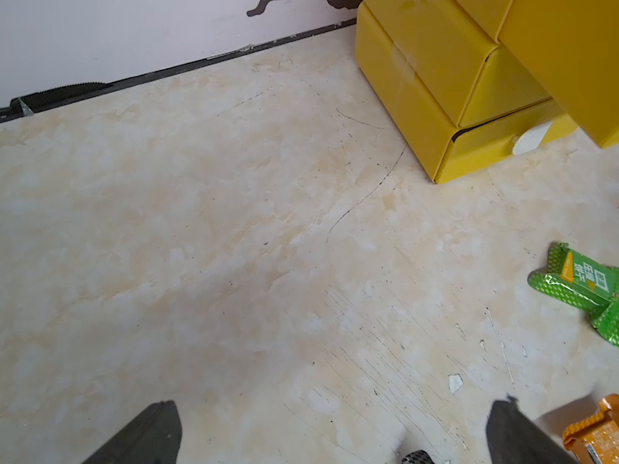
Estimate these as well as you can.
I want to touch the drawer at [597, 7]. How should I move, in my own frame?
Answer:
right 12.8 centimetres, up 10.5 centimetres and forward 12.1 centimetres
Sideways, where's the green packet at [601, 290] compared to the fingertips?
Answer:
right 23.4 centimetres
The green packet at [601, 290] is how far from the camera?
Answer:
about 28.3 centimetres
